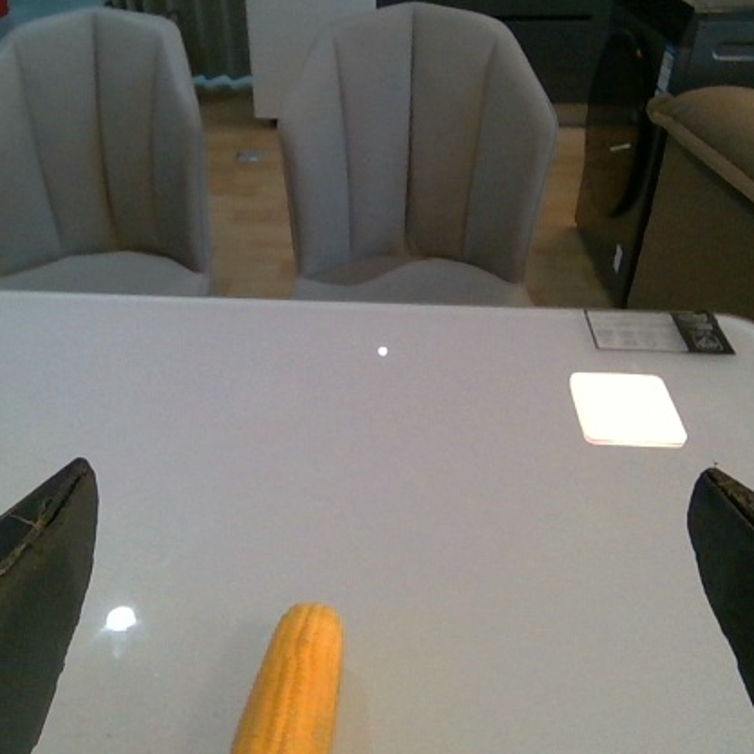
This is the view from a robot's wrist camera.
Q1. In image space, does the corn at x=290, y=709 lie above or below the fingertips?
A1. In the picture, the corn at x=290, y=709 is below the fingertips.

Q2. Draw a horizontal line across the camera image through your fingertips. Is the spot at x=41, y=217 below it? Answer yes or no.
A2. No.

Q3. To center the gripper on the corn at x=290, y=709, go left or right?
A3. Looks like left.

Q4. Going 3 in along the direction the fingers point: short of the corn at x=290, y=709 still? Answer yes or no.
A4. Yes

